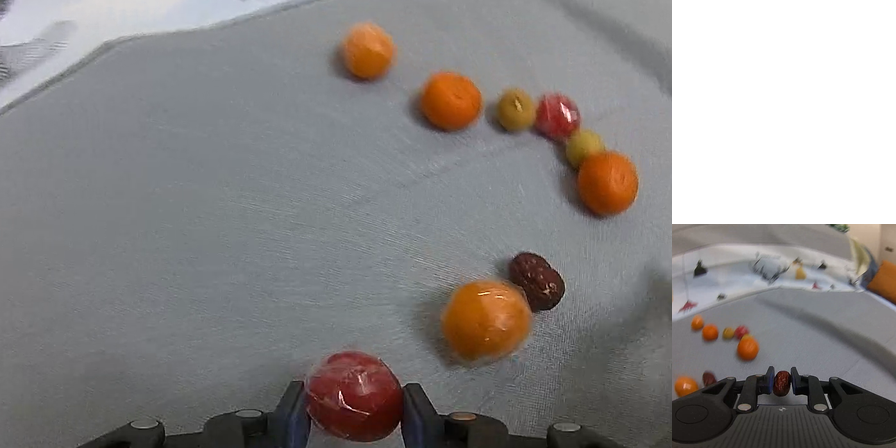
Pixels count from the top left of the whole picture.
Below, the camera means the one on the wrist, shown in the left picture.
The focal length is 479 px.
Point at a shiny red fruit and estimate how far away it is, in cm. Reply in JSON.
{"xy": [354, 396], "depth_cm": 13.2}
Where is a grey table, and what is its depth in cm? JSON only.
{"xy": [147, 235], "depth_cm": 23.1}
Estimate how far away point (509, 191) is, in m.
0.254
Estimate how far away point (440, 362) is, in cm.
20.8
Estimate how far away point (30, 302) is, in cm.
21.0
